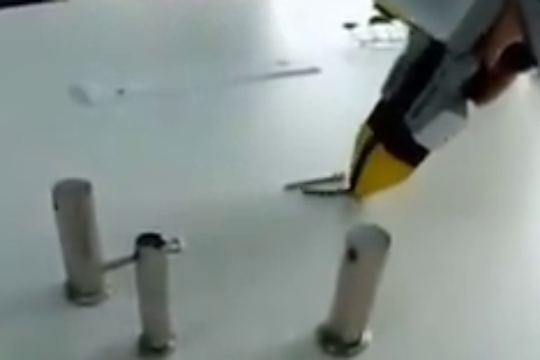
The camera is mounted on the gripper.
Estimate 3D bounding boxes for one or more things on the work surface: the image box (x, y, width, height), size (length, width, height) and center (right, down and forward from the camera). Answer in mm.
1. silver metal cylinder: [134, 233, 44, 125]; [16, 10, 63]; [-48, 53, 199] mm
2. silver metal cylinder: [316, 224, 76, 134]; [23, 14, 64]; [38, 53, 215] mm

